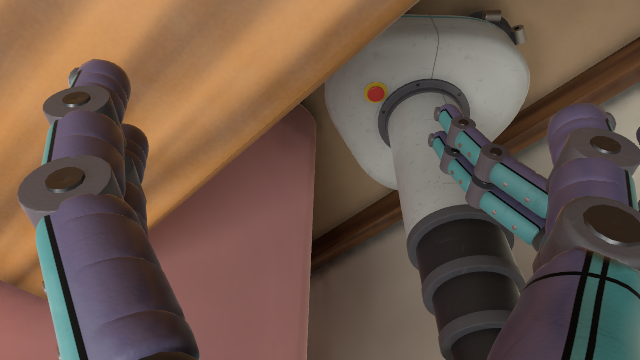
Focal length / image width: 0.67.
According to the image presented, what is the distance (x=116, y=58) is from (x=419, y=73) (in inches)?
26.12

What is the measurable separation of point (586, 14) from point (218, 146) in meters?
1.051

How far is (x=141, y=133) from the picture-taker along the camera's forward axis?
0.097 metres

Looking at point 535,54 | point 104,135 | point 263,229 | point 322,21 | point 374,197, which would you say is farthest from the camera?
point 374,197

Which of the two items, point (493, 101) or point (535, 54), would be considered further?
point (535, 54)

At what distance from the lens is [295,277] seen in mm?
740

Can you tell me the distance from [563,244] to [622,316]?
0.54 inches

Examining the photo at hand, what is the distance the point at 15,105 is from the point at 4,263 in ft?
0.626

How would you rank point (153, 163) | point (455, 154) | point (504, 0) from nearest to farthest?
point (455, 154)
point (153, 163)
point (504, 0)

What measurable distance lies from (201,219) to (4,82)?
1.300 feet

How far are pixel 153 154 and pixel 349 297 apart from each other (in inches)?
44.76

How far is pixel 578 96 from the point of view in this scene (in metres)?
1.068

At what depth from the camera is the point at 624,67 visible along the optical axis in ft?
3.344

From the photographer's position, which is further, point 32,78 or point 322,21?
point 32,78

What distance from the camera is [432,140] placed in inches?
8.27

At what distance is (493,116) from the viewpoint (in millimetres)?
890

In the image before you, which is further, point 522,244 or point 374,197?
point 374,197

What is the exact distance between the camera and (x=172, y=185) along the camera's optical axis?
328mm

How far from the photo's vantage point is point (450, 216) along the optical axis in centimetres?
59.4

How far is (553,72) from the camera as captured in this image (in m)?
1.104

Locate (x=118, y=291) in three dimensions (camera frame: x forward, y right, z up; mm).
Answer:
(44, -21, -11)

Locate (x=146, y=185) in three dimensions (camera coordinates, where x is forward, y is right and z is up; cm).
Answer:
(32.8, -13.2, -0.4)

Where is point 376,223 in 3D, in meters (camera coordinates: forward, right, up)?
(1.371, 0.179, -0.138)
